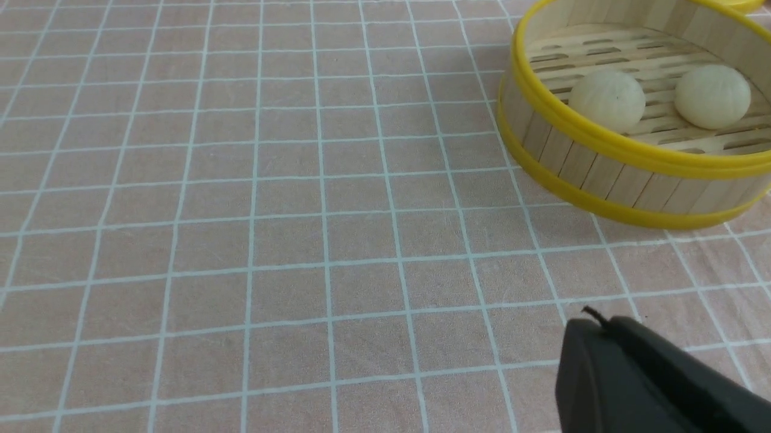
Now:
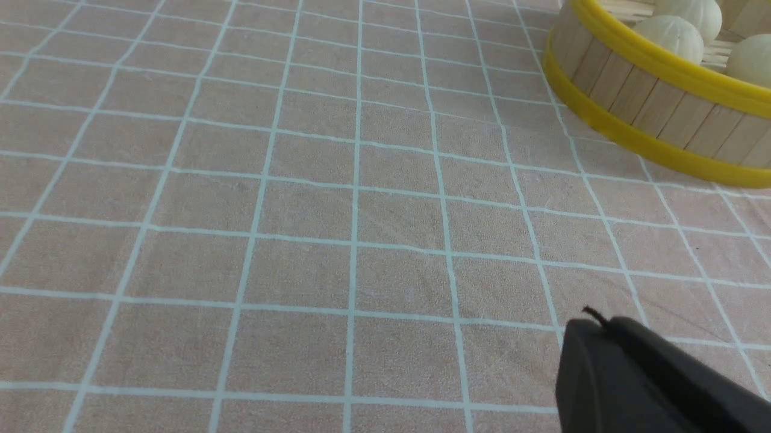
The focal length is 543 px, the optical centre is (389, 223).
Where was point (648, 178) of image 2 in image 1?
[601, 239]
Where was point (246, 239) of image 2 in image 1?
[239, 399]
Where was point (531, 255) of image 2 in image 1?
[492, 359]
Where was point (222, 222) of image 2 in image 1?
[217, 385]
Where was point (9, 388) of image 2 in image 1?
out of view
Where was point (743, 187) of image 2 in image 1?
[694, 229]
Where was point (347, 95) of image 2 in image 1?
[313, 207]
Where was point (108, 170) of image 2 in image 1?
[113, 349]
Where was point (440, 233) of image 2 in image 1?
[409, 352]
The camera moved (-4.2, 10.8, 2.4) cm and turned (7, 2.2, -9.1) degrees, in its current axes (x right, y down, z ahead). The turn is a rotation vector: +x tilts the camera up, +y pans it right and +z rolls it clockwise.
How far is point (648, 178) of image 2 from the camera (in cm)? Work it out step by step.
Same point in image 1: (601, 239)
Lens distortion: small
Corrected for the turn = (601, 239) rotated by (-7, -2.2, 9.1) degrees = (570, 337)
Disparity in y = 337 - 178 = 159 px
Pixels from centre = 337 - 223 = 114 px
Depth = (focal length * move down - pixels from centre * move ahead) / disparity = (543 * 10.8 - 114 * 2.4) / 159 = (5864.4 - 273.6) / 159 = 5590.8 / 159 = 35.2 cm
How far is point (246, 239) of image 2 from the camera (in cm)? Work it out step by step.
Same point in image 1: (239, 399)
Lens distortion: small
Corrected for the turn = (239, 399) rotated by (-7, -2.2, 9.1) degrees = (176, 448)
Disparity in y = 448 - 239 = 209 px
Pixels from centre = 448 - 223 = 225 px
Depth = (focal length * move down - pixels from centre * move ahead) / disparity = (543 * 10.8 - 225 * 2.4) / 209 = (5864.4 - 540) / 209 = 5324.4 / 209 = 25.5 cm
